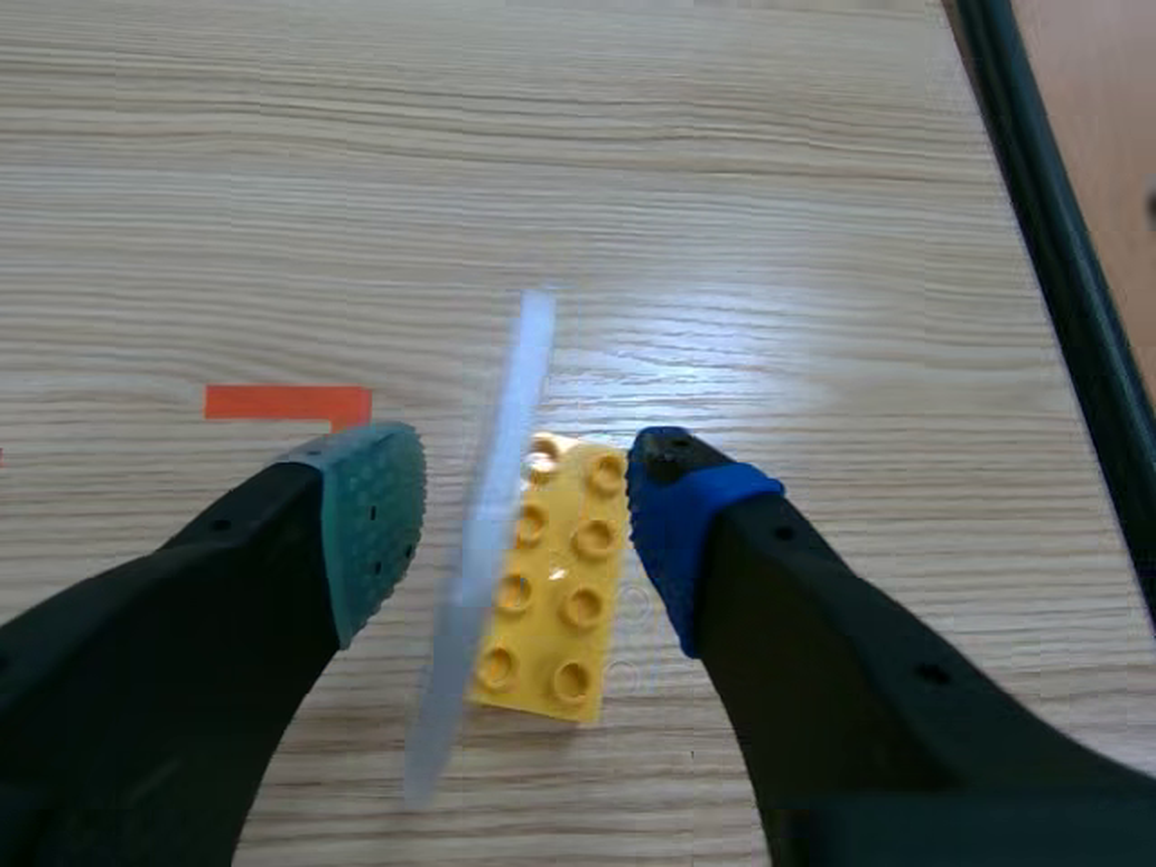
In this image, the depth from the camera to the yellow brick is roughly 0.161 metres.
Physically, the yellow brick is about 0.065 metres in length.
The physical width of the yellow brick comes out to 0.027 metres.
